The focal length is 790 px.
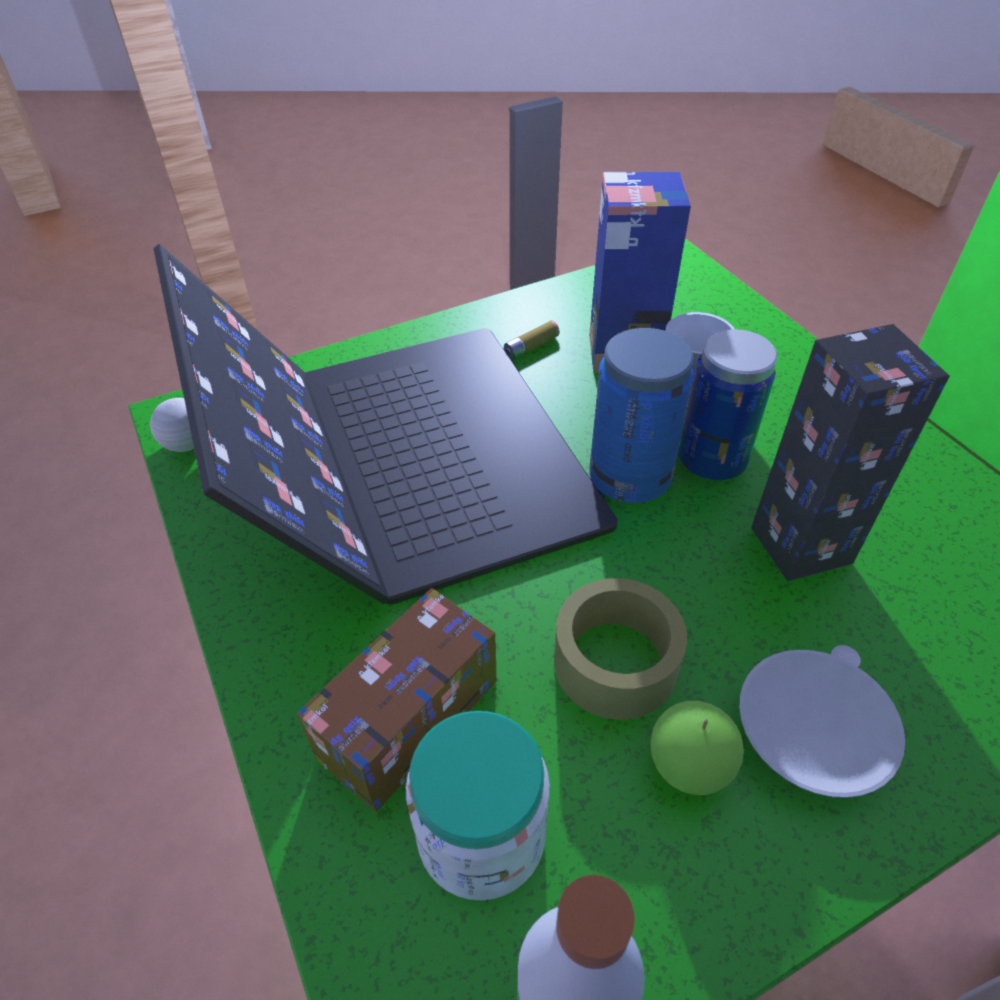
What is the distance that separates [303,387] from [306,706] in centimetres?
40.8

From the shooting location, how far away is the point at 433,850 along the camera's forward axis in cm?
47.8

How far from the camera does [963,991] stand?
1.15m

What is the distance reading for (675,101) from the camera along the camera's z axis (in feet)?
10.94

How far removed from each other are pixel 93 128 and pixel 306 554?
133.61 inches

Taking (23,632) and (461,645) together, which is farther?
(23,632)

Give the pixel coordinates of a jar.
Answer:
[727,403]

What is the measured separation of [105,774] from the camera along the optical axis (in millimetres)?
1384

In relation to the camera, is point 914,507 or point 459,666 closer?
point 459,666

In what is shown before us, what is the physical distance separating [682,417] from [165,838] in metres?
1.13

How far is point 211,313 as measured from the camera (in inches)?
29.01

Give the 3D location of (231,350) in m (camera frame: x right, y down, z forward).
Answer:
(-0.244, -0.136, 0.721)

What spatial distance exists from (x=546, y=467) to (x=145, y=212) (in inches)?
99.42

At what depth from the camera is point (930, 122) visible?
3.16 m

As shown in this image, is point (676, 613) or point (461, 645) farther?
point (676, 613)

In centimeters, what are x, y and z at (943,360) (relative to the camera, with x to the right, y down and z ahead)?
(105.2, -33.1, 188.1)

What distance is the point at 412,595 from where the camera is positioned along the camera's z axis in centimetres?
68.8

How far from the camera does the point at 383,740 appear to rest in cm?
52.7
